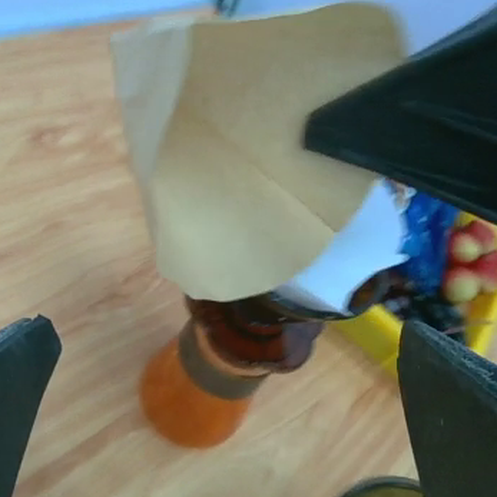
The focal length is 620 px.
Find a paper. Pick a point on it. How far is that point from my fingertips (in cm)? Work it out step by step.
Where the fingertips would meet: pixel (218, 333), depth ≈ 14.9 cm
Paper: pixel (224, 79), depth ≈ 19.4 cm
Forward = object depth − fingertip depth = 19.4 − 14.9 = 4.5 cm
Right of the fingertips ≈ 0.1 cm
Down from the fingertips ≈ -7.4 cm
Total distance = √(forward² + right² + down²) = √(4.5² + 0.1² + (-7.4)²) = 8.7 cm
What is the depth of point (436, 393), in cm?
12.3
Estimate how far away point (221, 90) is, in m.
0.198
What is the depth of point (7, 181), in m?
0.570
